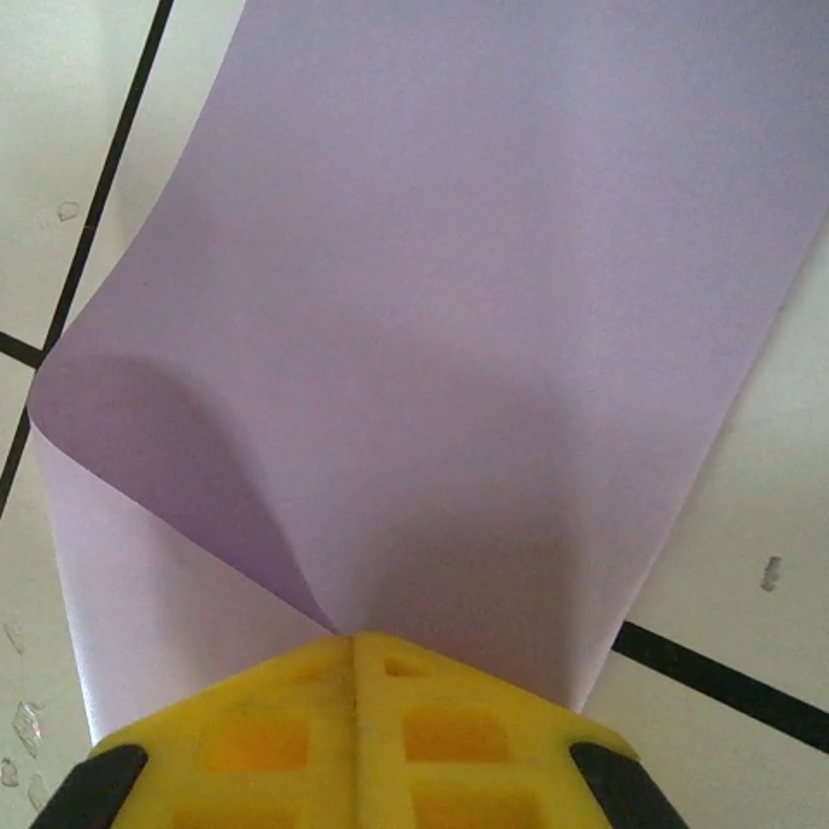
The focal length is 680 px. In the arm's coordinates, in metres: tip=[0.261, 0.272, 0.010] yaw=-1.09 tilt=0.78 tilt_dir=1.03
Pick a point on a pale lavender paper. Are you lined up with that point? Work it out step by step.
Pale lavender paper: pixel (420, 341)
Going straight down, the gripper lands at: (363, 669)
Error right in the image: about 0.012 m
Error up in the image: about 0.045 m
Image right, in the arm's axes = (cos(yaw), sin(yaw)) = (cos(-1.09), sin(-1.09)) = (0.462, -0.887)
Image up, in the arm's axes = (-sin(yaw), cos(yaw)) = (0.887, 0.462)
Move = error right * image right + error up * image up = 0.012 * (0.462, -0.887) + 0.045 * (0.887, 0.462) = (0.045, 0.010) m
New position = tip + move = (0.261, 0.272) + (0.045, 0.010) = (0.306, 0.282) m
Distance to move = sqrt(0.045^2 + 0.010^2) = 0.046 m
Lined up (within 0.02 m)? 0.046 >= 0.02, so no
